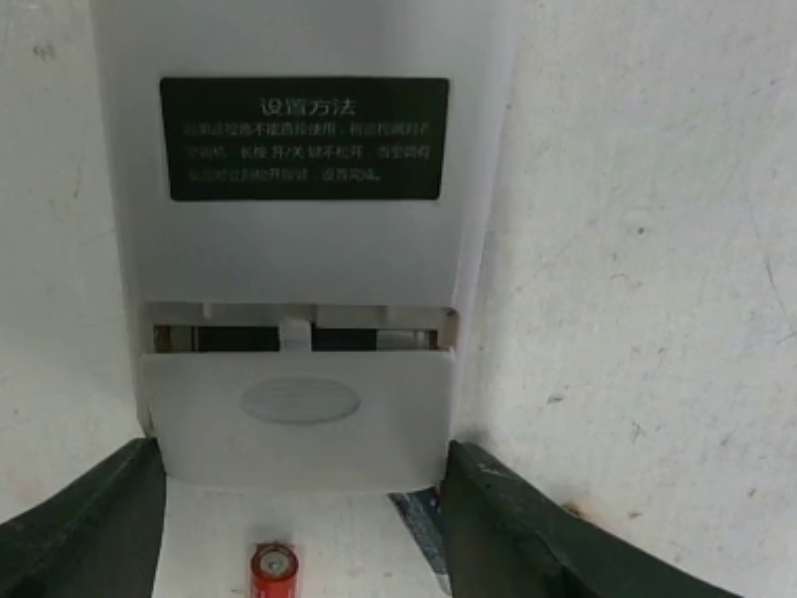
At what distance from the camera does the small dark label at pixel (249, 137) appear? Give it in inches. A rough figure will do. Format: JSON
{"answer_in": 4}
